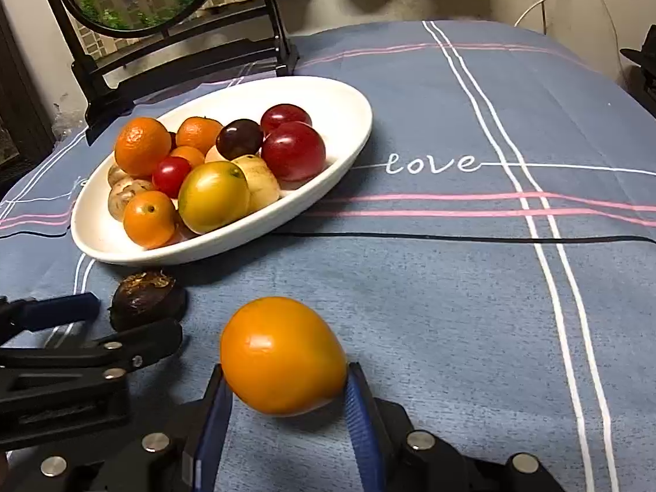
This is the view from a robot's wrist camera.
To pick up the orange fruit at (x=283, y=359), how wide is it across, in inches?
~1.4 inches
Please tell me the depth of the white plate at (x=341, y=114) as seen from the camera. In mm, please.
~262 millimeters
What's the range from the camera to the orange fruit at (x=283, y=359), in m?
~0.098 meters
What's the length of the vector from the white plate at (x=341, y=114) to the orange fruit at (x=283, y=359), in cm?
~23.0 centimeters
